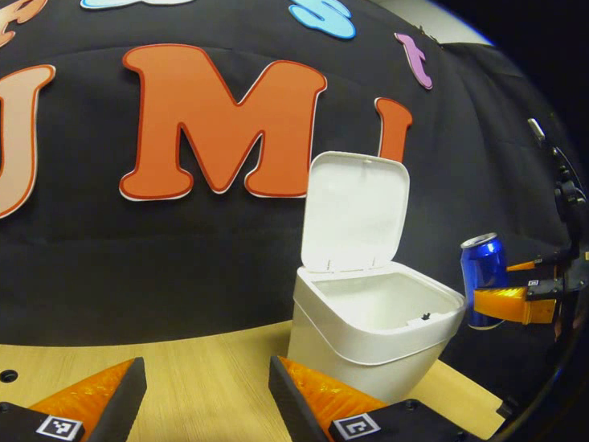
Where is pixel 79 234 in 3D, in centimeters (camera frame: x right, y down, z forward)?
(-32.1, 1.4, 29.1)

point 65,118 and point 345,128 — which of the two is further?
point 345,128

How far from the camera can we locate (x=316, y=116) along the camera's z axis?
478 mm

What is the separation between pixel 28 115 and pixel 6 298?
381mm

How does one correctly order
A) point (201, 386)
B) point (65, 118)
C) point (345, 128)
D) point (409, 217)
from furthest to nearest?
point (409, 217), point (345, 128), point (201, 386), point (65, 118)

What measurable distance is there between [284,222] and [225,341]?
31.5 cm

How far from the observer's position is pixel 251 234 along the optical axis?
46.4cm

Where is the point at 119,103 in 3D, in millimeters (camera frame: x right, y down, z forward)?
(-235, -216, 283)

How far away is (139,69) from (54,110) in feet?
0.49

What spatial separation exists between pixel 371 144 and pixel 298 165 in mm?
231

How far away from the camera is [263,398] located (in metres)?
0.34

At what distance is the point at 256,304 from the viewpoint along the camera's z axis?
20.47 inches

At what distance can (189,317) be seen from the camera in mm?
441

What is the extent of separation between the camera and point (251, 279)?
1.611 feet

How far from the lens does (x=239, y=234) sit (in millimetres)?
450

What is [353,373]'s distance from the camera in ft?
0.68

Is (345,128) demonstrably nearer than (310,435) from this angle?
No

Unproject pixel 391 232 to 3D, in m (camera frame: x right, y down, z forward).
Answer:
(0.179, 0.018, 0.446)

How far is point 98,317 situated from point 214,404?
0.28 meters

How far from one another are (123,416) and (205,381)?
380 millimetres

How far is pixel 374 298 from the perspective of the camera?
44.0cm

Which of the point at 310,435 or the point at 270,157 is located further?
the point at 270,157

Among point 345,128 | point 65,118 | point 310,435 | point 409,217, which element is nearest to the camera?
point 310,435
